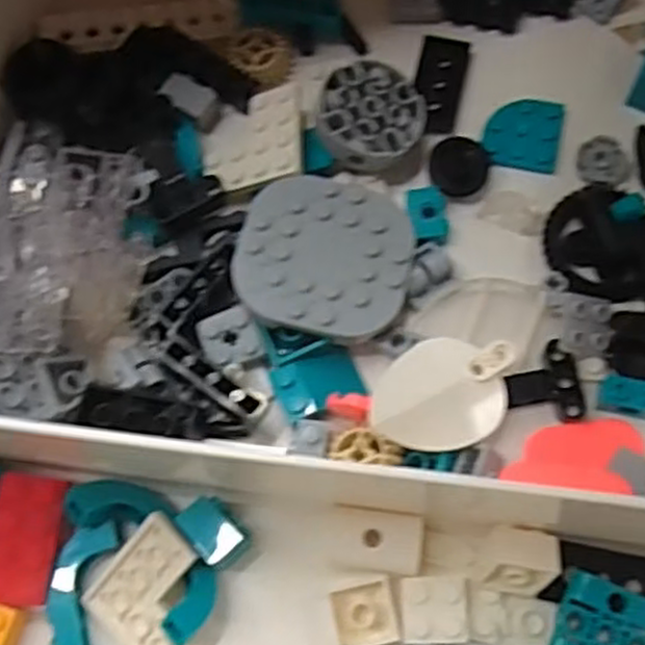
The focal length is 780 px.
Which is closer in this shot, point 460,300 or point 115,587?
point 115,587

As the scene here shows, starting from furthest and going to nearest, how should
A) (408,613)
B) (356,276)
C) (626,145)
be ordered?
(626,145)
(356,276)
(408,613)

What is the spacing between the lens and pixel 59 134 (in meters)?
0.237

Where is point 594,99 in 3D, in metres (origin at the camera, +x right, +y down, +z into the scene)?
(0.086, -0.070, 0.245)

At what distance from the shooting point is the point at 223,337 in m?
0.217

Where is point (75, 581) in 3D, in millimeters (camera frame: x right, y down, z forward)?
(-63, 66, 200)

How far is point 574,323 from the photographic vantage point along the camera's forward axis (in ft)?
0.682

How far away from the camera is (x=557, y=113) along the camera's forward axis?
242 mm

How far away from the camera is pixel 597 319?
0.211m

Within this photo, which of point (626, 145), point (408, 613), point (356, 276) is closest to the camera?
point (408, 613)

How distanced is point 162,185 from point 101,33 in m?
0.063

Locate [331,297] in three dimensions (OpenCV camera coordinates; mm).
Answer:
(2, -7, 212)

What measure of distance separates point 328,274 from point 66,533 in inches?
3.78

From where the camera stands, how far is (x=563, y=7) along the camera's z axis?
25.5 cm

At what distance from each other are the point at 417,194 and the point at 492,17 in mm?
72

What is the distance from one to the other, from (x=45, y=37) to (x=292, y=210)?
0.329 ft

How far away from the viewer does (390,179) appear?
240 millimetres

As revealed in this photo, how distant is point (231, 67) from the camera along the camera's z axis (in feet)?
0.816

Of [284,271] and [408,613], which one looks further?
[284,271]

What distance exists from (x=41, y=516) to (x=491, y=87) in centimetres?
18.4

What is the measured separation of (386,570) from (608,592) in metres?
0.054

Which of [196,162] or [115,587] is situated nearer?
[115,587]

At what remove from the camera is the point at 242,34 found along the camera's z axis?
0.255 meters
